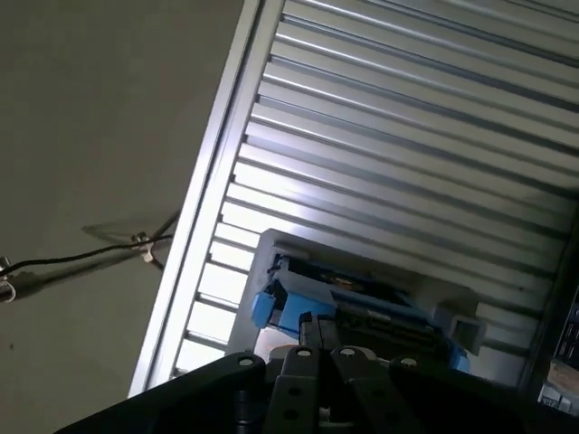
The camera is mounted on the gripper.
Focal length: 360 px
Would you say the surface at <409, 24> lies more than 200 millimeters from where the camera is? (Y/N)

Y

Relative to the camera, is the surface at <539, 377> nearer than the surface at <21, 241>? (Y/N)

Y

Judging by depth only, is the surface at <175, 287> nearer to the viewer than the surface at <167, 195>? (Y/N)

Y

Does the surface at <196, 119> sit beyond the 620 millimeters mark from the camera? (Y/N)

Y

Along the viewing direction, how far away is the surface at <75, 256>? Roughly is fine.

1130 millimeters

